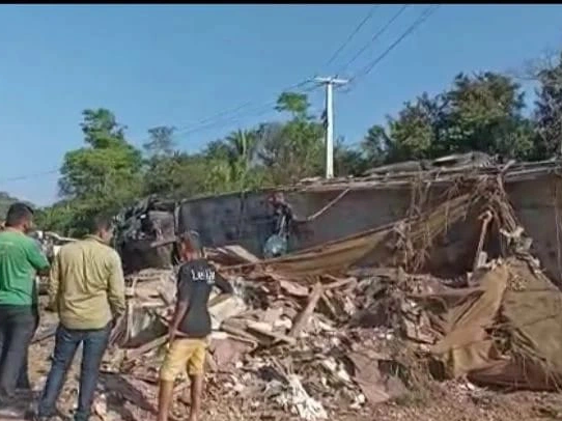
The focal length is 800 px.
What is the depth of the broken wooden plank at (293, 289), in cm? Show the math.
Edge pixels: (278, 284), (309, 292)
Actual size ≈ 34.9 cm
Apparent size = √((309 - 278)² + (292 - 284)²) = 32 px
Distance = focal length · actual size / apparent size = 800 · 34.9 / 32 = 872.5 cm
